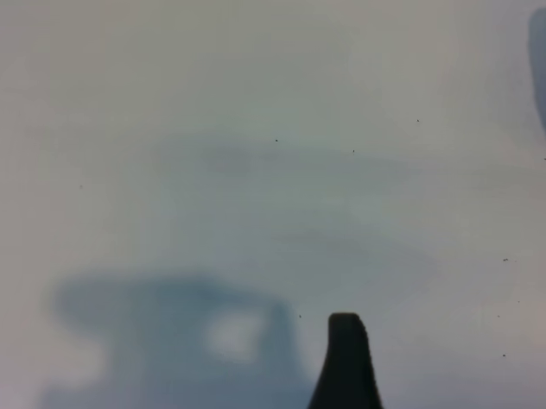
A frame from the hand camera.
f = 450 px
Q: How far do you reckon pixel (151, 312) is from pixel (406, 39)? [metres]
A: 0.300 m
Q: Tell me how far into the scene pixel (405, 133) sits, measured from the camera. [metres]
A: 0.348 m
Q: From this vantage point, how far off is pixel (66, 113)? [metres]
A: 0.334 m
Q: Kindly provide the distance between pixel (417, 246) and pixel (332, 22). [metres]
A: 0.204 m
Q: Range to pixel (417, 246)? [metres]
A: 0.316 m
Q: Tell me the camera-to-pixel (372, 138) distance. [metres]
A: 0.344 m
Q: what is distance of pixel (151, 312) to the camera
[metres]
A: 0.290 m
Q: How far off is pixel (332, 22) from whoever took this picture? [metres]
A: 0.381 m
